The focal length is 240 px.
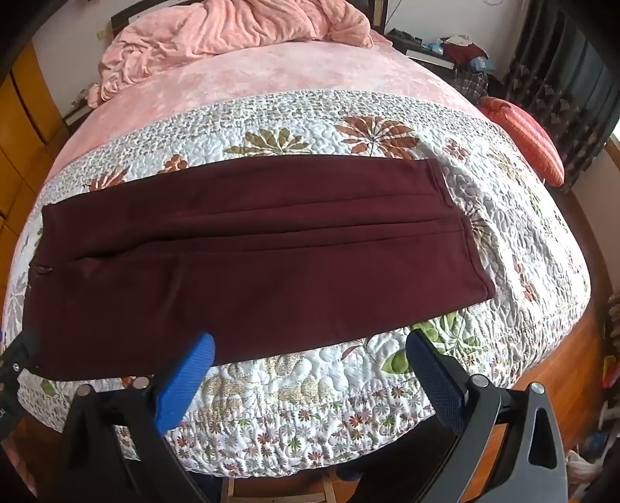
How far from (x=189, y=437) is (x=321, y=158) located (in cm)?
42.6

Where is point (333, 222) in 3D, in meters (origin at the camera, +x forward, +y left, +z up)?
(0.300, -0.030, 0.053)

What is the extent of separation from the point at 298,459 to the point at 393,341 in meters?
0.166

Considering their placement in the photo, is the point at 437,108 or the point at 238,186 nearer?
the point at 238,186

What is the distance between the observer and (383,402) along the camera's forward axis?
0.690ft

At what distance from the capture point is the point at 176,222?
0.283 meters

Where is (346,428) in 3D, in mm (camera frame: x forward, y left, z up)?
(199, -37, -169)

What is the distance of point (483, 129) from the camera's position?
1.591 feet

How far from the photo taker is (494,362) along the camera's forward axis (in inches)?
8.56

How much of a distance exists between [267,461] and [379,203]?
0.349m

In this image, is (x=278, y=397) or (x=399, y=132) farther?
(x=399, y=132)

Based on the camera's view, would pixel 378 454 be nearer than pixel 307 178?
Yes

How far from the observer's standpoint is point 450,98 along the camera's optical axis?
1.869ft

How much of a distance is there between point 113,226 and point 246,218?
23.0cm

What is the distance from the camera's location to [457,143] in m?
0.419

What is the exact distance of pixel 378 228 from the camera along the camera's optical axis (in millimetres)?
297

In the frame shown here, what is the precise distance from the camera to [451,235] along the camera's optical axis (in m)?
0.298

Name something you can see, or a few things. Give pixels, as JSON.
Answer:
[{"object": "orange cushion", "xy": [522, 139]}]
